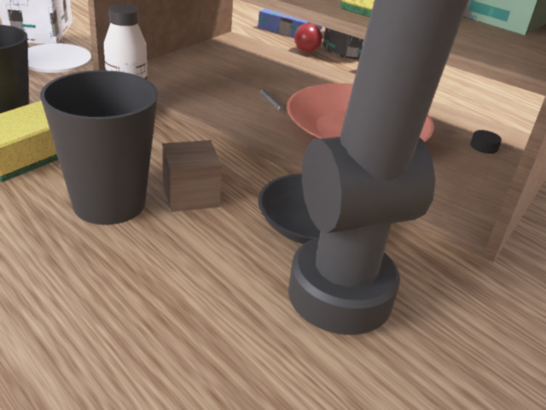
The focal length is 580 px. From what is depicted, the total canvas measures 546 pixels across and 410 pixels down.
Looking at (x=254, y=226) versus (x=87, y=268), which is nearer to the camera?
(x=87, y=268)

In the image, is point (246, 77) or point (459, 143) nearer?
point (459, 143)

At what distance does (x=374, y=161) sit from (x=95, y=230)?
0.263 meters

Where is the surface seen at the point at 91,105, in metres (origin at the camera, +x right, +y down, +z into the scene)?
(-0.160, -0.088, 0.517)

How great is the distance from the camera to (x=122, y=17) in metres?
0.597

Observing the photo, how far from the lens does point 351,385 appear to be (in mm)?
395

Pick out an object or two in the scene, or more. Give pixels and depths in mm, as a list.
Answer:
- ball (308, 38): 869 mm
- cup (102, 144): 453 mm
- cap (485, 142): 656 mm

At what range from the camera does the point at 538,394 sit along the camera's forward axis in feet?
1.325

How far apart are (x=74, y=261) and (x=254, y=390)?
0.609ft

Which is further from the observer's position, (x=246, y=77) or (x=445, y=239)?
(x=246, y=77)

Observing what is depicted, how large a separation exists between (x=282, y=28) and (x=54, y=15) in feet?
1.145

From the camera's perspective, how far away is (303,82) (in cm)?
77.8

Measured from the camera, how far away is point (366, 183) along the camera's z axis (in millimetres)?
364

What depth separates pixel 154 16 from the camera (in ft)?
2.512

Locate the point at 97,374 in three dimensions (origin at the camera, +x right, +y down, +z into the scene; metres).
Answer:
(-0.115, 0.111, 0.383)

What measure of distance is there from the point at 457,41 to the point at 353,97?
187 millimetres

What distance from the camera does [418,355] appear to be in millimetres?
422

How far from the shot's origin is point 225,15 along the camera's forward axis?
34.90 inches
